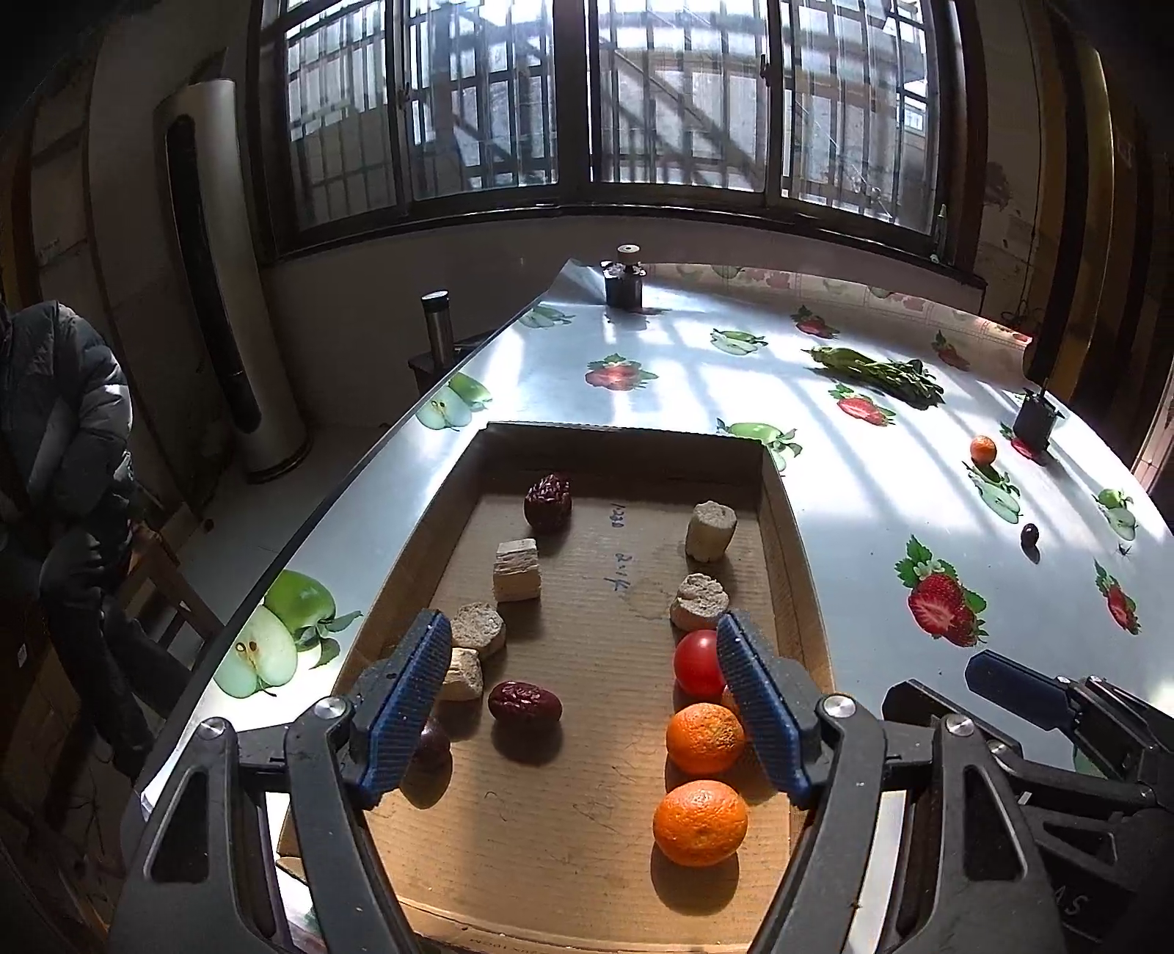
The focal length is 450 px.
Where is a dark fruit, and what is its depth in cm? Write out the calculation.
Pixel: (548, 501)
Edges: (547, 475), (547, 532)
Size in pixels = 532 - 475 = 57 px
Actual size ≈ 3.5 cm
Depth = focal length · actual size / size in pixels = 450 · 3.5 / 57 = 27.6 cm
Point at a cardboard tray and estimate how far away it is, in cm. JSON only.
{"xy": [527, 849], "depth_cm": 13.8}
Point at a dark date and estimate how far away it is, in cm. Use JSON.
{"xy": [519, 704], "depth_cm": 17.5}
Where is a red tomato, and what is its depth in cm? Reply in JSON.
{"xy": [695, 660], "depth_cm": 17.9}
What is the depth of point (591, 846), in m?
0.139
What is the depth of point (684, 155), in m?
1.075
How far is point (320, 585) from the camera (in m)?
0.231
